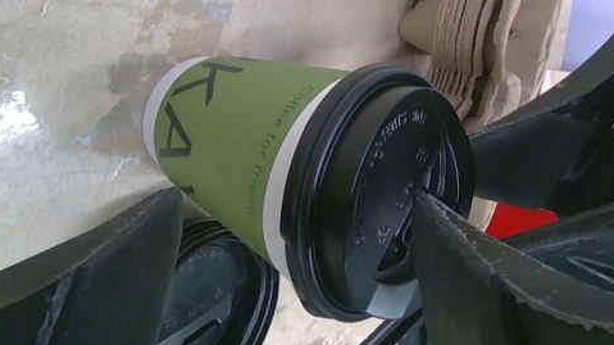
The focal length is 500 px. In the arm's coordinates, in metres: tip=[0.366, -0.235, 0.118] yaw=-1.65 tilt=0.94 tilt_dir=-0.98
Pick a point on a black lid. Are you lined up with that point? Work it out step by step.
Black lid: pixel (221, 299)
Spot straight below the gripper: (294, 199)
Gap right in the image ≈ 0.027 m (measured parallel to the ground, though from here the point appears left of the landing spot)
Gap up in the image ≈ -0.095 m
Image right, in the arm's axes = (cos(yaw), sin(yaw)) = (cos(-1.65), sin(-1.65)) = (-0.079, -0.997)
Image up, in the arm's axes = (-sin(yaw), cos(yaw)) = (0.997, -0.079)
Move = gap right · image right + gap up · image up = 0.027 · (-0.079, -0.997) + (-0.095) · (0.997, -0.079) = (-0.097, -0.019) m
Target = tip + move = (0.366, -0.235) + (-0.097, -0.019) = (0.269, -0.254) m
Length of the move = √((-0.097)² + (-0.019)²) = 0.099 m
Lined up (within 0.02 m)? 0.099 ≥ 0.02, so no
